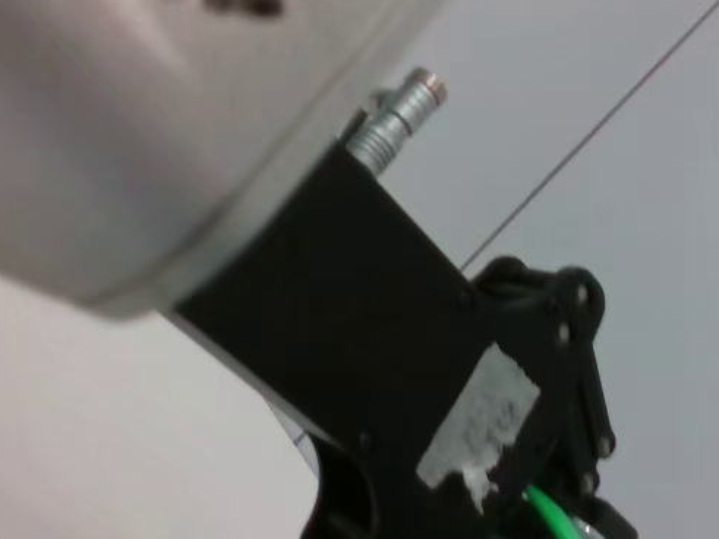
From the camera's point of view, is the spot at [627, 154] or the spot at [585, 346] farther away?
a. the spot at [627, 154]
b. the spot at [585, 346]
Answer: a. the spot at [627, 154]
What's the depth of the spot at [589, 327] in this frame?
a. 0.120 m
b. 0.171 m
Answer: b. 0.171 m
0.3 m — is the spot at [577, 495] closer than that to the camera?
a. No
b. Yes
Answer: b. Yes
0.85 m — is the spot at [183, 504] closer than that to the camera?
a. Yes
b. No
Answer: a. Yes
Say whether the spot at [504, 419] is located less than 0.1 m from the camera that shot this.
a. No
b. Yes
Answer: a. No
From the camera, how far is the spot at [293, 208]?
a. 0.270 m
b. 0.535 m
c. 0.136 m
Answer: c. 0.136 m
How far apart, point to point, are the spot at [627, 154] and the spot at [183, 504]?
a. 1.297 m
b. 0.341 m
c. 0.665 m
d. 0.175 m
Answer: b. 0.341 m
